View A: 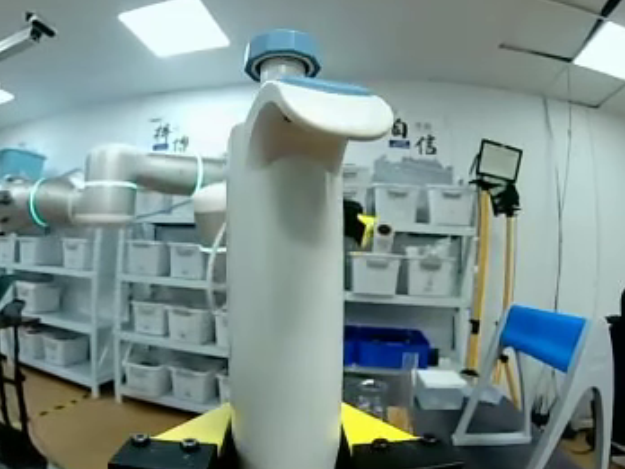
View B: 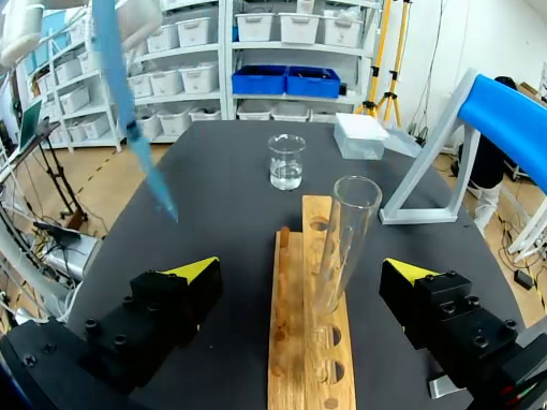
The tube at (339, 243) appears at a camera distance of 0.1 m.
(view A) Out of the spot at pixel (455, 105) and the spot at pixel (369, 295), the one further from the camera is the spot at pixel (455, 105).
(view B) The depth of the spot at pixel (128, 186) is 1.7 m.
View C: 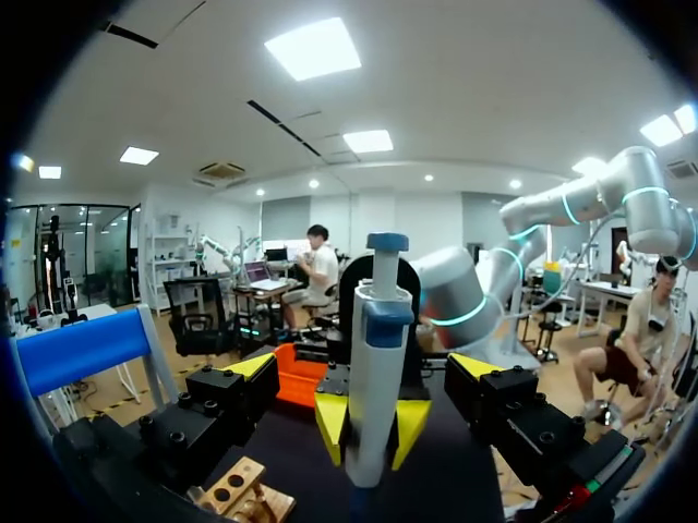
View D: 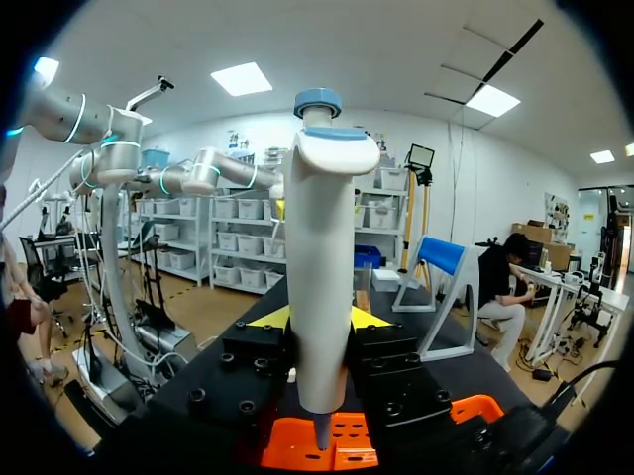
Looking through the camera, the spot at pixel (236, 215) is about 2.5 m away.
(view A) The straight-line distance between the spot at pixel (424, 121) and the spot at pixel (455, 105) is 0.3 m.
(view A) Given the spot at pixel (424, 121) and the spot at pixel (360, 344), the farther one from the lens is the spot at pixel (424, 121).
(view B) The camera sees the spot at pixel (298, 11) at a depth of 1.1 m.
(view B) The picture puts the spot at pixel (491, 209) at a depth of 1.1 m.
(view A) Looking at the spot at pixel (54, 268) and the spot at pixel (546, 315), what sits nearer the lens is the spot at pixel (546, 315).
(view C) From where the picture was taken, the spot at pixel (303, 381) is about 0.4 m away.
